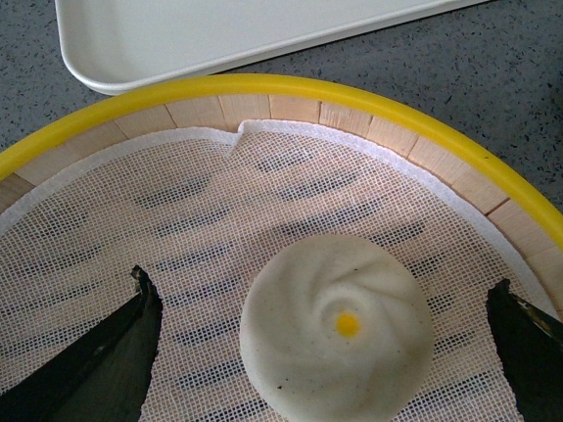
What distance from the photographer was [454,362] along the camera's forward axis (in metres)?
0.127

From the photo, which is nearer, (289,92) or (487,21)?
(289,92)

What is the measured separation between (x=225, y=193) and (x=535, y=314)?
0.105 m

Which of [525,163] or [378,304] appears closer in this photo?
[378,304]

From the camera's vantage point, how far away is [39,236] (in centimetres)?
13.8

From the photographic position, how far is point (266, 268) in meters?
0.114

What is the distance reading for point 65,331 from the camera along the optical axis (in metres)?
0.134

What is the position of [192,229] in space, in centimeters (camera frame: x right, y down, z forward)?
(-3.3, 0.7, 14.6)

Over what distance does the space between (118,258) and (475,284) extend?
4.99 inches

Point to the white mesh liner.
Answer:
(218,212)

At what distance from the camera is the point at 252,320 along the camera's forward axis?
0.347 ft

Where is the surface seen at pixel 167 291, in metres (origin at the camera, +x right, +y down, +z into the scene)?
(-0.040, 0.028, 0.138)

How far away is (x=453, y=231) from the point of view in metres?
0.135

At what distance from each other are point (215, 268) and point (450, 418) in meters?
0.091

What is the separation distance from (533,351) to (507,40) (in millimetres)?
184

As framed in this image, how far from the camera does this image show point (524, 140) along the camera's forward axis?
182mm

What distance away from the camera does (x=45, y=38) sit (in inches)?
8.77

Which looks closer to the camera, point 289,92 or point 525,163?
point 289,92
